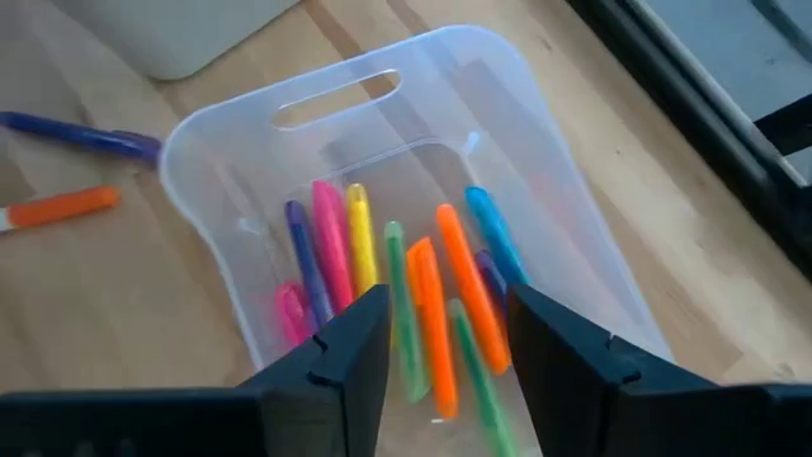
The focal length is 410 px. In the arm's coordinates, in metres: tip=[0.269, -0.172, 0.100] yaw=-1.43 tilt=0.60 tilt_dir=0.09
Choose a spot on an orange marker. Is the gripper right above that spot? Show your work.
Orange marker: pixel (491, 343)
Going straight down, the gripper lands at: (428, 313)
Offset right in the picture ≈ 0.030 m
Offset up in the picture ≈ -0.014 m
Picture right, in the arm's axes = (cos(yaw), sin(yaw)) = (cos(-1.43), sin(-1.43)) = (0.140, -0.990)
Picture up, in the arm's axes = (-sin(yaw), cos(yaw)) = (0.990, 0.140)
Move = offset right × picture right + offset up × picture up = 0.030 × (0.140, -0.990) + (-0.014) × (0.990, 0.140) = (-0.010, -0.032) m
Goal = tip + move = (0.269, -0.172) + (-0.010, -0.032) = (0.259, -0.204) m
Length of the move = √((-0.010)² + (-0.032)²) = 0.034 m
Lined up (within 0.02 m)? 0.034 ≥ 0.02, so no
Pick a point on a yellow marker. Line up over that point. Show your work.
Yellow marker: pixel (359, 217)
Going straight down, the gripper lands at: (428, 313)
Offset right in the picture ≈ -0.035 m
Offset up in the picture ≈ 0.047 m
Picture right, in the arm's axes = (cos(yaw), sin(yaw)) = (cos(-1.43), sin(-1.43)) = (0.140, -0.990)
Picture up, in the arm's axes = (-sin(yaw), cos(yaw)) = (0.990, 0.140)
Move = offset right × picture right + offset up × picture up = -0.035 × (0.140, -0.990) + 0.047 × (0.990, 0.140) = (0.042, 0.041) m
Goal = tip + move = (0.269, -0.172) + (0.042, 0.041) = (0.311, -0.131) m
Length of the move = √(0.042² + 0.041²) = 0.059 m
Lined up to begin with (within 0.02 m)? 0.059 ≥ 0.02, so no
